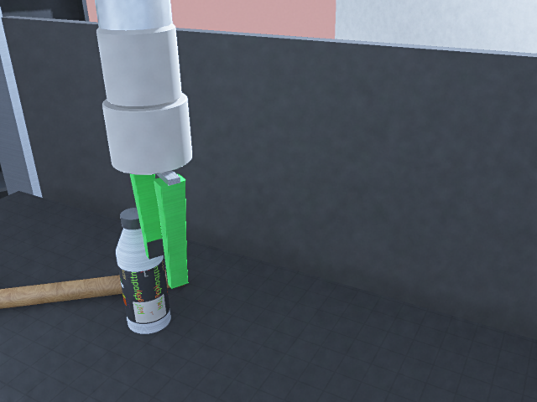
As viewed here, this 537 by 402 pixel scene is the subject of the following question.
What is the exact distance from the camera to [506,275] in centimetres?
67.2

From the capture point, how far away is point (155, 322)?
2.122ft

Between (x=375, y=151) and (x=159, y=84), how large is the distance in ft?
1.122

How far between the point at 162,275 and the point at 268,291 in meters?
0.157

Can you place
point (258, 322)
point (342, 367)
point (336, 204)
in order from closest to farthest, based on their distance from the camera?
point (342, 367) < point (258, 322) < point (336, 204)

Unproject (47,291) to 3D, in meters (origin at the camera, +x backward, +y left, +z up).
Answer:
(-0.695, 0.286, -0.117)

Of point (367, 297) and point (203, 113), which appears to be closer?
point (367, 297)

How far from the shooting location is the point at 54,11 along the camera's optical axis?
2.186m

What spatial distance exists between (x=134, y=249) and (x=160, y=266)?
0.041m

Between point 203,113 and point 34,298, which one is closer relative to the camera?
point 34,298

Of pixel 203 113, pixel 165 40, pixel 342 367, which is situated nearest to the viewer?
pixel 165 40

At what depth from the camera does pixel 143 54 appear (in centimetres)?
42.3

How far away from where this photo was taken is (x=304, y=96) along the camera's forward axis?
711mm

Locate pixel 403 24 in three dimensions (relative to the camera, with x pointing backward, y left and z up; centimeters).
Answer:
(-454.5, -114.0, 149.5)

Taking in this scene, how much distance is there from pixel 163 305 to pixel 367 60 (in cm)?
38.5

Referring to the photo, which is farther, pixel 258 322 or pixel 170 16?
pixel 258 322

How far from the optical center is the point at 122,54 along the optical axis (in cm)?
42.1

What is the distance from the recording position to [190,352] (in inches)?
24.38

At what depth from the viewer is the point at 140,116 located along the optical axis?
439 millimetres

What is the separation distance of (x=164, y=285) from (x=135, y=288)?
1.48 inches

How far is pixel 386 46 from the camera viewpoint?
63.1 centimetres

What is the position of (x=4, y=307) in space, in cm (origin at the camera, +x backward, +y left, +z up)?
(-69.3, 34.1, -13.8)

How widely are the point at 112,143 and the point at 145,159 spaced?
3.3cm
